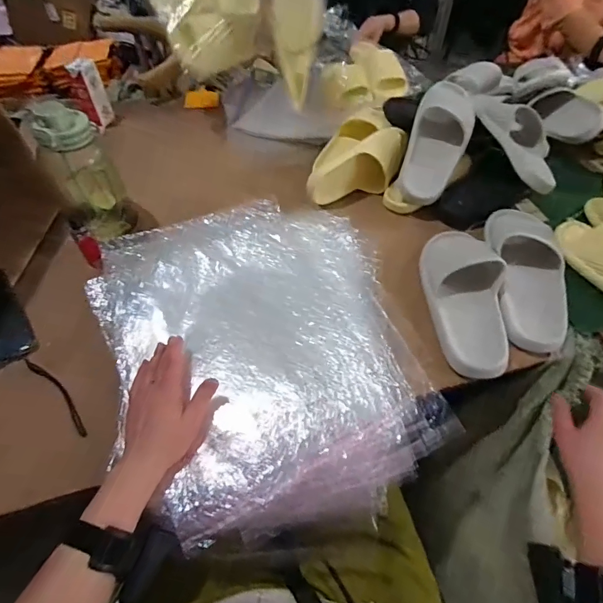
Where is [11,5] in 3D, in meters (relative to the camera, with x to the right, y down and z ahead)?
(-1.449, -1.485, 2.066)

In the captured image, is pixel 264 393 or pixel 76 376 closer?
pixel 264 393

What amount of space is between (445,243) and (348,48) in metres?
0.766

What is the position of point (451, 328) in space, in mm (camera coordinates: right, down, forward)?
(221, 40, 588)

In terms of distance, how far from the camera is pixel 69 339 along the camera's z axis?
0.625 meters

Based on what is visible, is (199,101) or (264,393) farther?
(199,101)

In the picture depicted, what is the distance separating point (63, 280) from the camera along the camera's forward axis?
26.29 inches

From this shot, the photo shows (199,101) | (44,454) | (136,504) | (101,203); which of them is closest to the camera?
(136,504)

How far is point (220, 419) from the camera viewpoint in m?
0.499

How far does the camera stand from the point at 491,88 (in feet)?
3.374

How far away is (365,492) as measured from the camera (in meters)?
0.463

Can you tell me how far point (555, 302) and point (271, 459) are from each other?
491 mm

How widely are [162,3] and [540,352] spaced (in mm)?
992

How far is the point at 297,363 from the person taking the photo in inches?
21.22

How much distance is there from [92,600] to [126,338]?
0.977ft

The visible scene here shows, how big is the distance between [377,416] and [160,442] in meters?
0.258

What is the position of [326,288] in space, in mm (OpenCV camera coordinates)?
(40, -19, 620)

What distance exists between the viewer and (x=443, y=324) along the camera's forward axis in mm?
594

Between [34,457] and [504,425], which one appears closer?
[34,457]

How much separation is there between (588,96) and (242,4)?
815 mm

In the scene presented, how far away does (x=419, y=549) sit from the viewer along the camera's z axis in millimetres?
553

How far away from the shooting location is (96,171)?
665mm

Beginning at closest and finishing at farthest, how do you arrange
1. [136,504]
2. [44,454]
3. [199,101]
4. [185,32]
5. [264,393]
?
1. [136,504]
2. [264,393]
3. [44,454]
4. [185,32]
5. [199,101]
